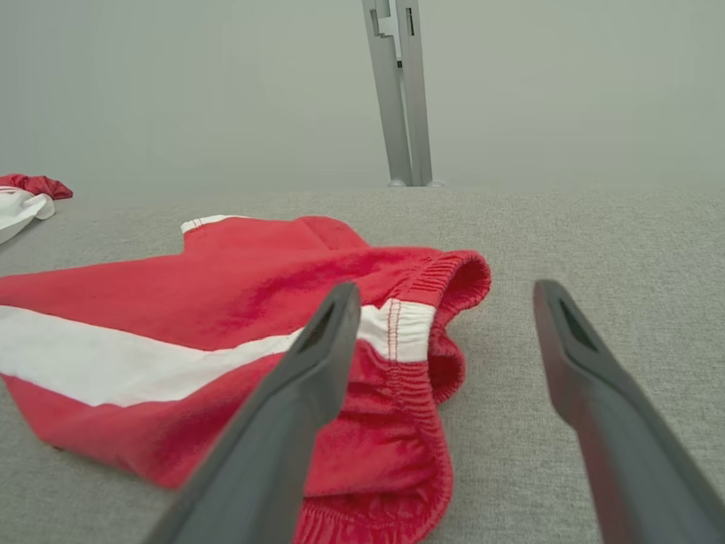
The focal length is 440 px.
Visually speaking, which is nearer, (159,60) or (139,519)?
(139,519)

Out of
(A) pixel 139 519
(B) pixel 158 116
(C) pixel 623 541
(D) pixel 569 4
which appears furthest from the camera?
(B) pixel 158 116

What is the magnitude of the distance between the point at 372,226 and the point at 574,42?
442 millimetres

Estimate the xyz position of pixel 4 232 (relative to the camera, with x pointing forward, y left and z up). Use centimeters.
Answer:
(46.0, 33.8, 3.9)

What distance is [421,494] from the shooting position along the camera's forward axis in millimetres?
167

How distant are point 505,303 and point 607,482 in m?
0.205

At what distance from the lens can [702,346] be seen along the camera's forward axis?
0.691ft

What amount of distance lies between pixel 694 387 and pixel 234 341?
22.7 cm

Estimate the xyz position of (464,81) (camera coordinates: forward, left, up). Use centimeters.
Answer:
(63.1, -15.3, 28.6)

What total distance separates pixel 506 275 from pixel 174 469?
8.26 inches

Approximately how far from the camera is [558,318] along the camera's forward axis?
0.089 meters

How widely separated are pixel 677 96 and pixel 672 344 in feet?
1.742

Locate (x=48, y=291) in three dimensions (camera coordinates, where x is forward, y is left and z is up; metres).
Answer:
(0.282, 0.182, -0.011)

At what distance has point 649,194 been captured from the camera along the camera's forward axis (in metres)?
0.361

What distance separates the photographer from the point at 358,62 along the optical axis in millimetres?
669

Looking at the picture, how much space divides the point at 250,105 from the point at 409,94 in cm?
27.3

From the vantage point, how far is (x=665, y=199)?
347 mm

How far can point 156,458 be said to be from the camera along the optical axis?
187mm

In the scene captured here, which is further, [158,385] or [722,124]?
[722,124]

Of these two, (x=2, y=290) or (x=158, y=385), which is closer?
(x=158, y=385)

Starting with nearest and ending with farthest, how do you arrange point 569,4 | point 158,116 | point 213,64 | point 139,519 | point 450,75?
point 139,519, point 569,4, point 450,75, point 213,64, point 158,116

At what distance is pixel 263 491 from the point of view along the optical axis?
65mm

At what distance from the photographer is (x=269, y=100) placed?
2.449ft
